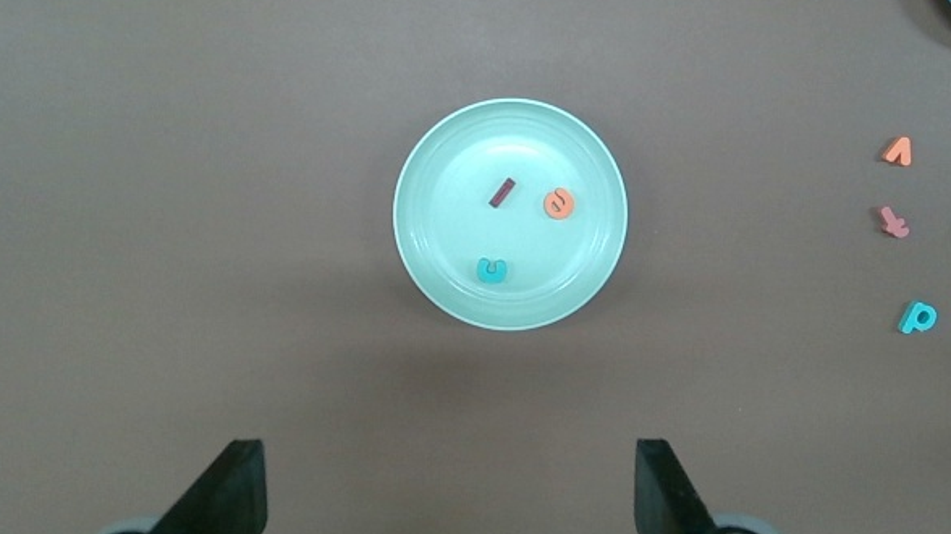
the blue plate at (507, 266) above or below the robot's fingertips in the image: above
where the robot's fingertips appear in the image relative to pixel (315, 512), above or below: above
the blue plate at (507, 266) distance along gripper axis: 39.0cm
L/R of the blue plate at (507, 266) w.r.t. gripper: right
